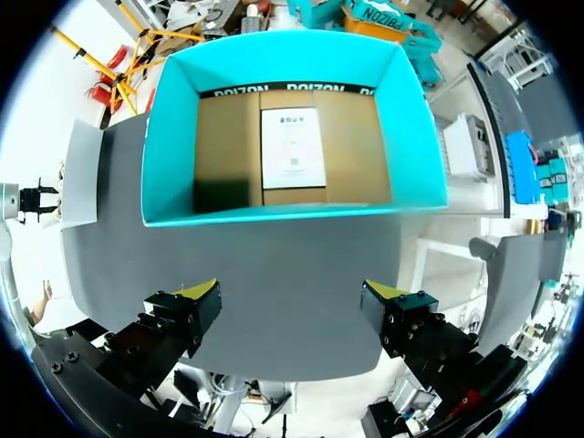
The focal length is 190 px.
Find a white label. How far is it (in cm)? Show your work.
Location: (292, 151)
Endpoints: (262, 149), (322, 146)
Size in the image = √((322 - 262)² + (149 - 146)²) = 60 px
Real size ≈ 11.4 cm
Distance = focal length · real size / size in the image = 190 · 11.4 / 60 = 36.1 cm
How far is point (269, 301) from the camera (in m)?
0.351
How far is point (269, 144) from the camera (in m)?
0.344
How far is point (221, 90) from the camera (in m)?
0.319
